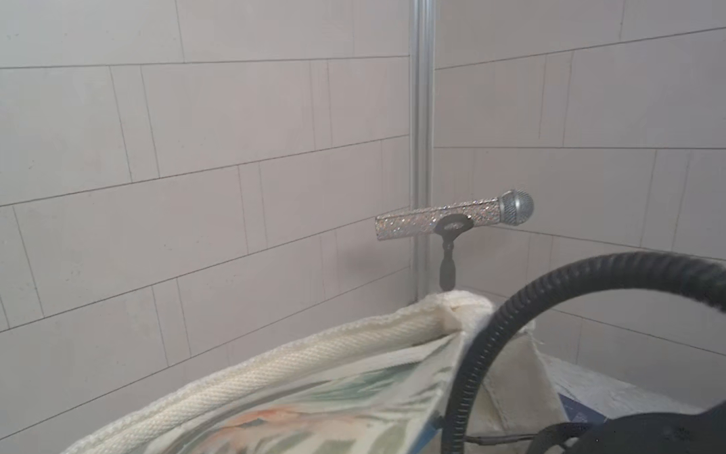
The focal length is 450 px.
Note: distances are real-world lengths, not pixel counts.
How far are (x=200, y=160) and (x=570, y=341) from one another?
2.191 ft

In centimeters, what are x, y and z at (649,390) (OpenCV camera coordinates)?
(43.6, 24.1, 74.1)

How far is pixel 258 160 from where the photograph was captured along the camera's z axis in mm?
680

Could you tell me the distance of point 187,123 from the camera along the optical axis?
1.941ft

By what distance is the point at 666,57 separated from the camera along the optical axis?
2.177 ft

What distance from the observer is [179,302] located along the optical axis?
61.1cm

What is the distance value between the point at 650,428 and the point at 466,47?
774mm

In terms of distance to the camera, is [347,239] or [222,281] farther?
[347,239]

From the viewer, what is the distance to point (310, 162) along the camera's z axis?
75.4 centimetres

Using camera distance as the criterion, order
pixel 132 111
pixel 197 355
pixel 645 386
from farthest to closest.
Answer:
pixel 645 386 → pixel 197 355 → pixel 132 111

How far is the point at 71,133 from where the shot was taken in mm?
494

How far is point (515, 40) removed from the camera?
0.783m

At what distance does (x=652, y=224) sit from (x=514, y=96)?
10.81 inches

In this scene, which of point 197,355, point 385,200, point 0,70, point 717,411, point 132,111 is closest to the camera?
point 717,411

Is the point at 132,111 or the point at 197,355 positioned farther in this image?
the point at 197,355

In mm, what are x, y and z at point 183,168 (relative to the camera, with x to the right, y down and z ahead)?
(-247, -72, 596)

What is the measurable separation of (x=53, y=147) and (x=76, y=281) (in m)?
0.151

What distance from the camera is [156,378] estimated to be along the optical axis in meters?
0.596

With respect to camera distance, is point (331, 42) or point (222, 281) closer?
point (222, 281)

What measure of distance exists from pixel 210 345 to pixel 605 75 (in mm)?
682

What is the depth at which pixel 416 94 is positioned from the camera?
90.3 centimetres

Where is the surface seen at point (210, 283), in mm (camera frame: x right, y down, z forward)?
(-229, 80, 643)

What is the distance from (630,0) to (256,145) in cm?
53.9
